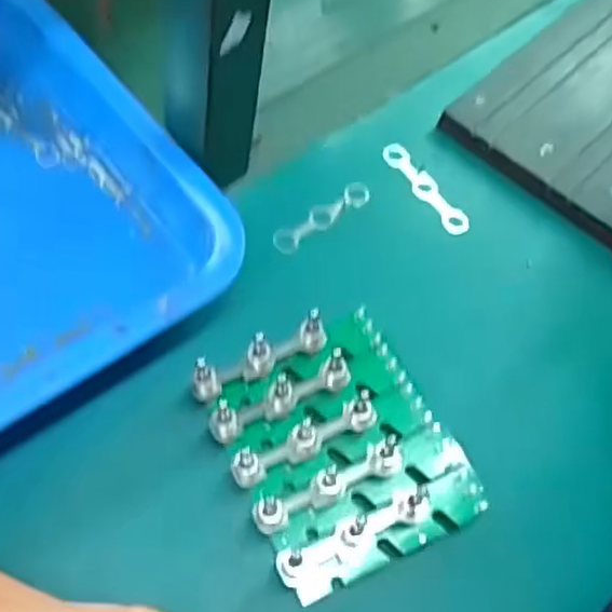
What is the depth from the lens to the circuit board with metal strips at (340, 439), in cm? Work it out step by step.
Opposite edges: (257, 332), (376, 570)
Actual size across the view ≈ 13.7 cm
Apparent size = sqrt((376 - 257)^2 + (570 - 332)^2) = 266 px
Focal length ≈ 720 px
Distance from the camera = focal length * actual size / apparent size = 720 * 13.7 / 266 = 37.1 cm
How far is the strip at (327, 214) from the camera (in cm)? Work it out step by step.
Opposite edges: (275, 248), (367, 187)
Actual size across the view ≈ 7.2 cm
Apparent size = sqrt((367 - 275)^2 + (248 - 187)^2) = 110 px
Distance from the camera = focal length * actual size / apparent size = 720 * 7.2 / 110 = 47.1 cm
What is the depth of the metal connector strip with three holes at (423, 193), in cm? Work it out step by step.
Opposite edges: (386, 145), (465, 234)
Actual size across the view ≈ 8.0 cm
Apparent size = sqrt((465 - 386)^2 + (234 - 145)^2) = 119 px
Distance from the camera = focal length * actual size / apparent size = 720 * 8.0 / 119 = 48.4 cm
